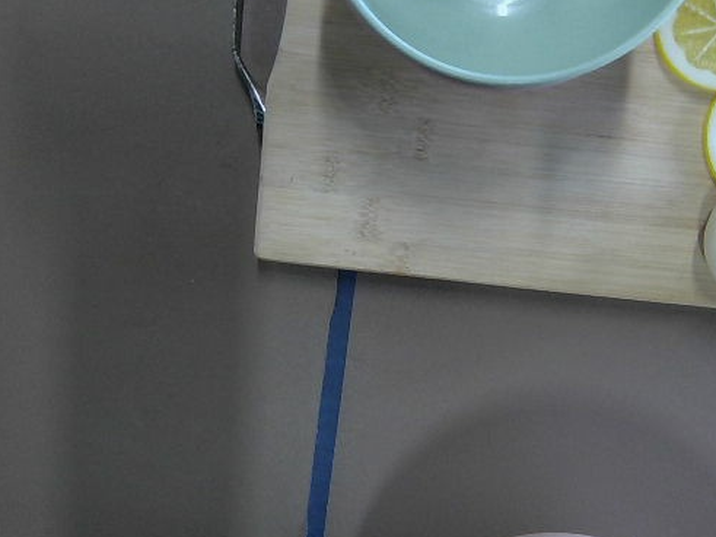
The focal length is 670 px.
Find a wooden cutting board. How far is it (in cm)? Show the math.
Position in the image: (401, 170)
Opposite edges: (272, 75), (702, 121)
Size in pixels = √((702 − 272)² + (121 − 75)²) = 432 px
Real size ≈ 19.6 cm
Distance = focal length × real size ÷ size in pixels = 670 × 19.6 ÷ 432 = 30.4 cm
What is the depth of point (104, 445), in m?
0.332
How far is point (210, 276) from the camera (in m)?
0.323
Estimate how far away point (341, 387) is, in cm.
33.0
